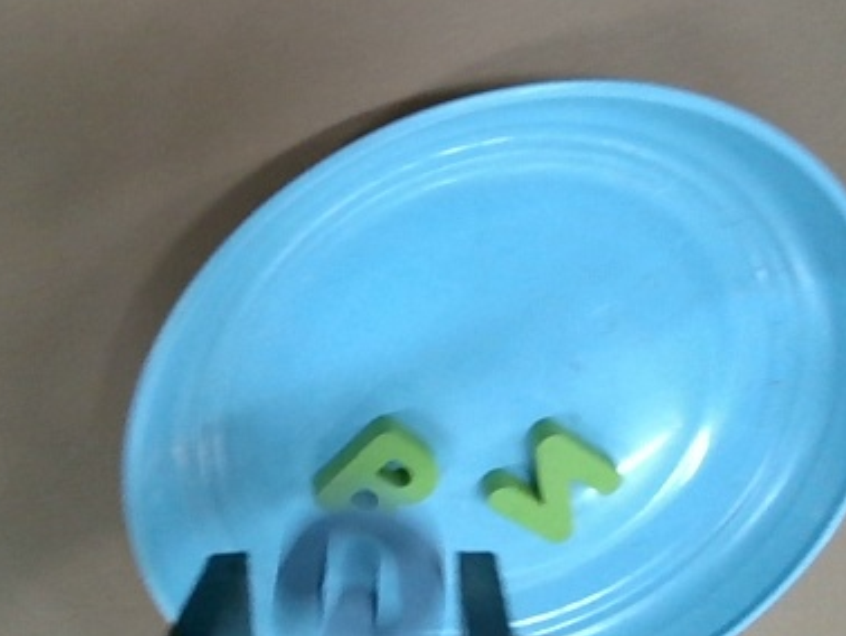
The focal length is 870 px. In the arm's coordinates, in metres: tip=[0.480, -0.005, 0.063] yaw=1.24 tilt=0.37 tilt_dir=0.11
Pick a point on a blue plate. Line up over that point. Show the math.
Blue plate: pixel (583, 256)
Going straight down, the gripper lands at: (320, 411)
Error right in the image: about 0.068 m
Error up in the image: about 0.037 m
Image right, in the arm's axes = (cos(yaw), sin(yaw)) = (cos(1.24), sin(1.24)) = (0.325, 0.946)
Image up, in the arm's axes = (-sin(yaw), cos(yaw)) = (-0.946, 0.325)
Move = error right * image right + error up * image up = 0.068 * (0.325, 0.946) + 0.037 * (-0.946, 0.325) = (-0.013, 0.076) m
Goal = tip + move = (0.480, -0.005) + (-0.013, 0.076) = (0.467, 0.071) m
Distance to move = sqrt((-0.013)^2 + 0.076^2) = 0.077 m
Lined up to begin with (within 0.02 m)? 0.077 >= 0.02, so no
